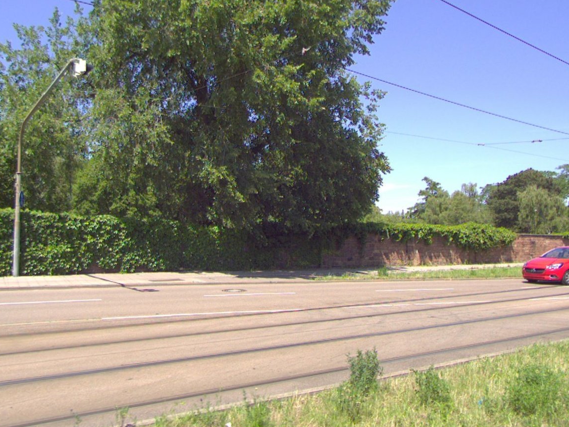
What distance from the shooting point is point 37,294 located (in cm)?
1166

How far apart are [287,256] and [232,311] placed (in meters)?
14.9

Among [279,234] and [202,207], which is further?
[279,234]

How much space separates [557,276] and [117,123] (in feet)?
62.5

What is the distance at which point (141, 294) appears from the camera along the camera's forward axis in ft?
40.4

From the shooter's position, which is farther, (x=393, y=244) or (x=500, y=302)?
(x=393, y=244)

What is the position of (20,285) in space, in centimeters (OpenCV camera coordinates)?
(-781, 203, 1362)

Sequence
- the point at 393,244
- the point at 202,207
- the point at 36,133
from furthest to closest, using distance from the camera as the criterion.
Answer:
the point at 393,244 → the point at 202,207 → the point at 36,133

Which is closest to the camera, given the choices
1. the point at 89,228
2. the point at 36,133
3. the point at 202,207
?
the point at 36,133

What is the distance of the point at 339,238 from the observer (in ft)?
89.8

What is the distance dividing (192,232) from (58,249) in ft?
19.3

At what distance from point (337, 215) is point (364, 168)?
9.83ft

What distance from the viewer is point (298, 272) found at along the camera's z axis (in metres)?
20.4

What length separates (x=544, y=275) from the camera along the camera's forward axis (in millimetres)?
22124

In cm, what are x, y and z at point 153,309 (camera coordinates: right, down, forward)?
(-283, 199, 1024)

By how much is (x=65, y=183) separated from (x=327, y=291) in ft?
202

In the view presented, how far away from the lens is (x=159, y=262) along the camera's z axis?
20.4 m

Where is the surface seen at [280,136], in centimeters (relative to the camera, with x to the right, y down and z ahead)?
(-20, -289, 1938)

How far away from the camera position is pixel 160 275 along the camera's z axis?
16891 millimetres

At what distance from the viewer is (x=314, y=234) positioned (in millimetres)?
25802

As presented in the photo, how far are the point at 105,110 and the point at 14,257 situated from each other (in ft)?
21.5

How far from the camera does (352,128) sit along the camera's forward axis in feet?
84.7

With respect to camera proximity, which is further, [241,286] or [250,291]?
[241,286]
